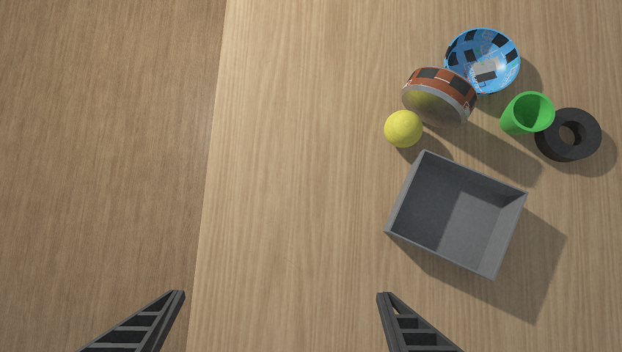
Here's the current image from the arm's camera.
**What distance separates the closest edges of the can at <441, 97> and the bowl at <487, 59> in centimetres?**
2

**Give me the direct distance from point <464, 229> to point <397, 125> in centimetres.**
16

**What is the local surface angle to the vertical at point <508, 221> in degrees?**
0

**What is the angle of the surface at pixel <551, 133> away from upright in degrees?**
90

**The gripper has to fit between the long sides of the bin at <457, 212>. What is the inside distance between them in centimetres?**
10

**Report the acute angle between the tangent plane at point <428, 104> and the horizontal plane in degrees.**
90

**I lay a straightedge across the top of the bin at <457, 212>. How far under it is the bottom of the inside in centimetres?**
4

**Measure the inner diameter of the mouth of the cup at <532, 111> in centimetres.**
4

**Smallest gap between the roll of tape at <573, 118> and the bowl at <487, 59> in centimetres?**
6

